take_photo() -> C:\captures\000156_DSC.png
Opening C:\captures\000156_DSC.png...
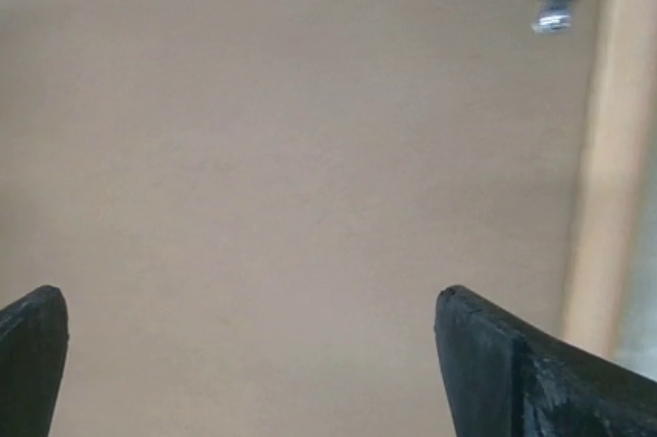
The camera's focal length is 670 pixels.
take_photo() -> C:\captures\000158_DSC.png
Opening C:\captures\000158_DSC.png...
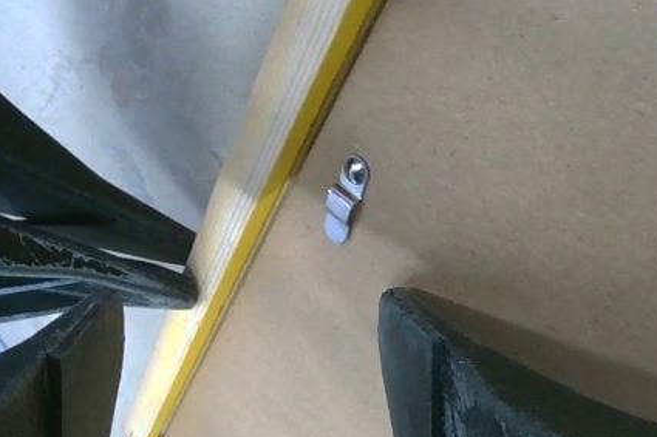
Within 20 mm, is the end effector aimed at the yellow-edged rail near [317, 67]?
no

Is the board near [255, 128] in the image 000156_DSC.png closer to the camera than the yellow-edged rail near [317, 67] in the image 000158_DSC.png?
no

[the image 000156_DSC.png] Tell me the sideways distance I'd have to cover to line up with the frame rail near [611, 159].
right: 110 mm

